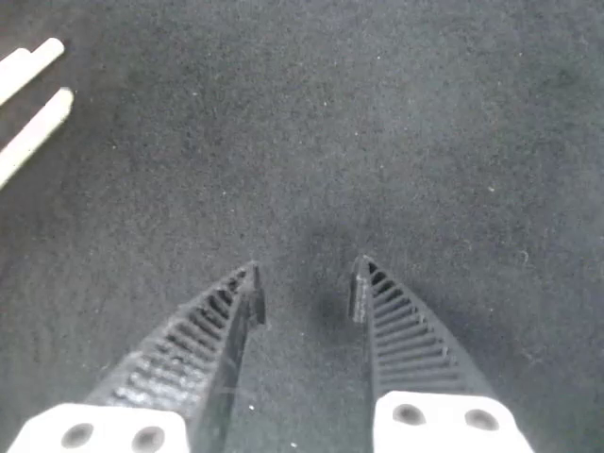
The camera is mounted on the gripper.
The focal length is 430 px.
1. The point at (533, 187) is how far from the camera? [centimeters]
about 14.3 cm
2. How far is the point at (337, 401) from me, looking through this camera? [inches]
about 5.5 in
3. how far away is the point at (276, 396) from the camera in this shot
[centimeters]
about 14.1 cm
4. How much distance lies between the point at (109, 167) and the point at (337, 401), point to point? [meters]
about 0.113 m
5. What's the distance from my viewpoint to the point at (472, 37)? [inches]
about 5.9 in
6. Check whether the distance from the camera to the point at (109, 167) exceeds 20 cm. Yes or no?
no
